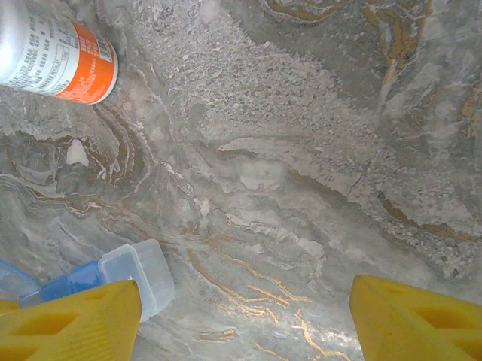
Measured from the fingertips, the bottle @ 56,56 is 14.3 centimetres away.
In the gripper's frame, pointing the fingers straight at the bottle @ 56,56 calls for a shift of 9.2 centimetres left and 6.6 centimetres up.
